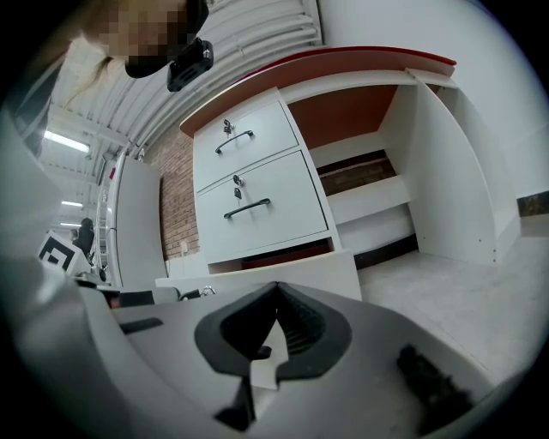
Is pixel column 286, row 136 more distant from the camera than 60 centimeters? No
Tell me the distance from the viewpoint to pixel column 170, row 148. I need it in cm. The range from the camera to pixel column 170, row 148 is 139.7 centimeters.
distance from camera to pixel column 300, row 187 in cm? Looking through the camera, pixel column 300, row 187 is about 24.7 centimeters away.
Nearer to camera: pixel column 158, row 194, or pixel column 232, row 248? Of pixel column 158, row 194 and pixel column 232, row 248, the one in front from the camera's view is pixel column 232, row 248.
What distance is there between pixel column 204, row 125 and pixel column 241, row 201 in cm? The distance from pixel column 204, row 125 to pixel column 241, row 201 is 34.9 centimeters.
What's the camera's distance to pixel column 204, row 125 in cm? Pixel column 204, row 125 is at a depth of 36.2 centimeters.
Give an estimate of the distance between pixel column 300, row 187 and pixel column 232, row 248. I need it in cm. The distance separating pixel column 300, row 187 and pixel column 232, row 248 is roughly 19.8 centimeters.
